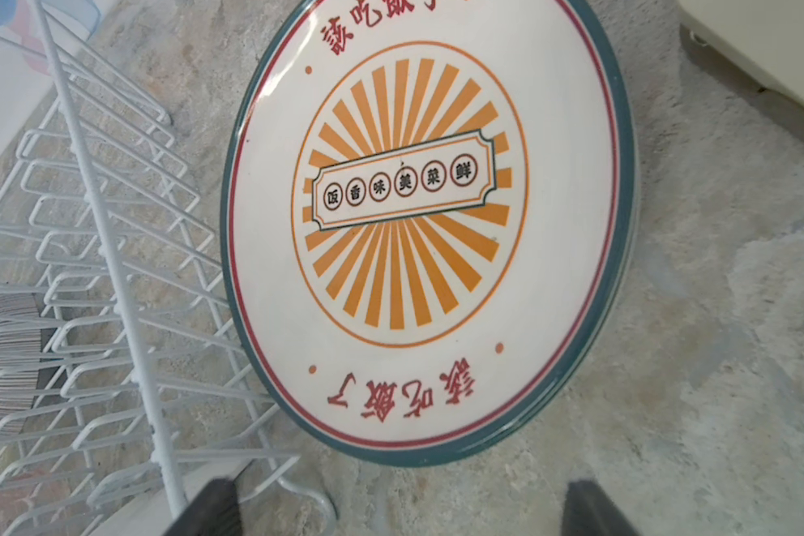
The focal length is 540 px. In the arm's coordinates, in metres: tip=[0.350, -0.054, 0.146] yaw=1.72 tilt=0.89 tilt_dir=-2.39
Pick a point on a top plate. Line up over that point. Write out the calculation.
Top plate: at (433, 163)
Where the gripper would land: (599, 412)
Gap right in the picture ≈ -0.055 m
Gap up in the picture ≈ 0.093 m
Picture right, in the arm's axes = (cos(yaw), sin(yaw)) = (cos(1.72), sin(1.72)) = (-0.149, 0.989)
Picture up, in the arm's axes = (-sin(yaw), cos(yaw)) = (-0.989, -0.149)
Move = gap right × picture right + gap up × picture up = -0.055 × (-0.149, 0.989) + 0.093 × (-0.989, -0.149) = (-0.084, -0.068) m
Target = tip + move = (0.350, -0.054) + (-0.084, -0.068) = (0.266, -0.122) m
Distance to move = √((-0.084)² + (-0.068)²) = 0.108 m
Lined up before the move (within 0.02 m)? 0.108 ≥ 0.02, so no
